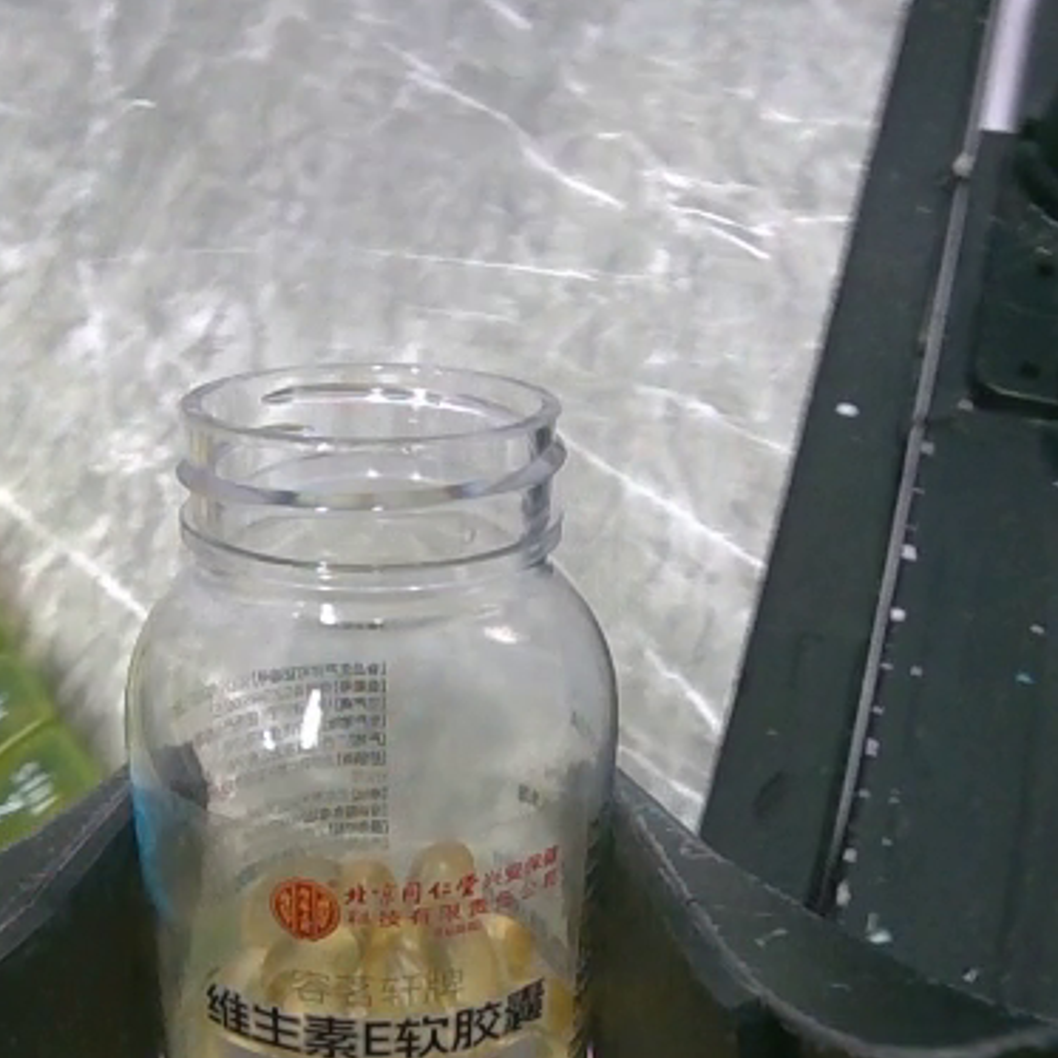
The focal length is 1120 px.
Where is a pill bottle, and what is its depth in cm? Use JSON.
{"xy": [372, 699], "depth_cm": 9.9}
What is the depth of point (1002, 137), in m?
0.38
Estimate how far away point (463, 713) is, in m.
0.10
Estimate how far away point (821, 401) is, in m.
0.35
